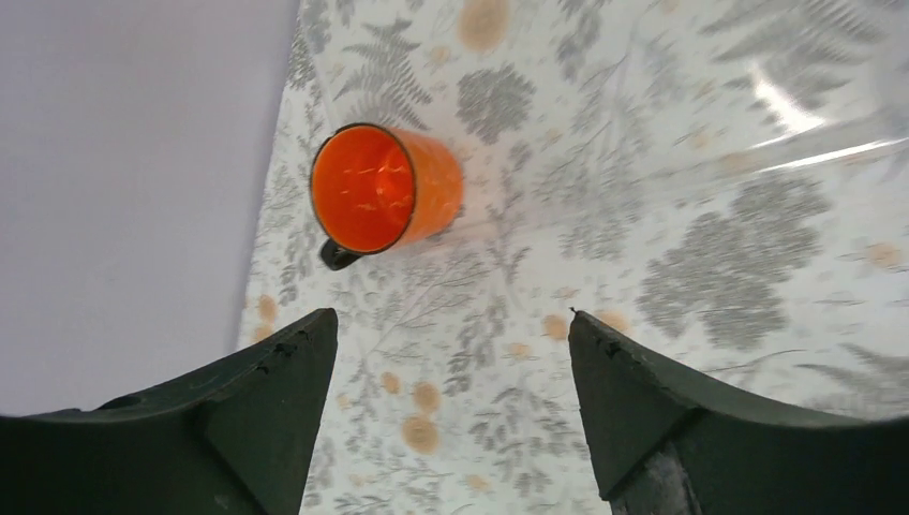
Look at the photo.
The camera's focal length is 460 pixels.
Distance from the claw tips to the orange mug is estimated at 0.258 metres.
